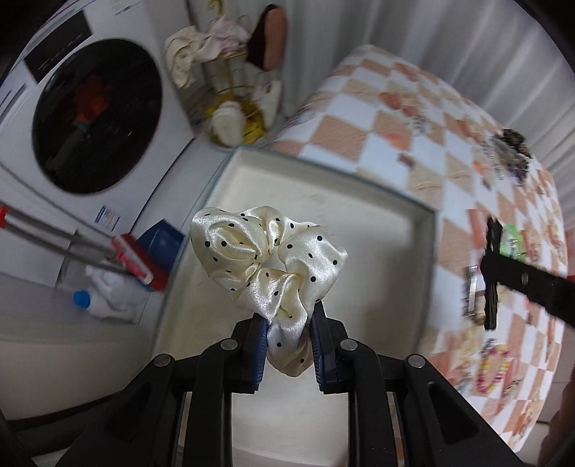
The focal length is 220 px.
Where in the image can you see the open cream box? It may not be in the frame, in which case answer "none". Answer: (395, 259)
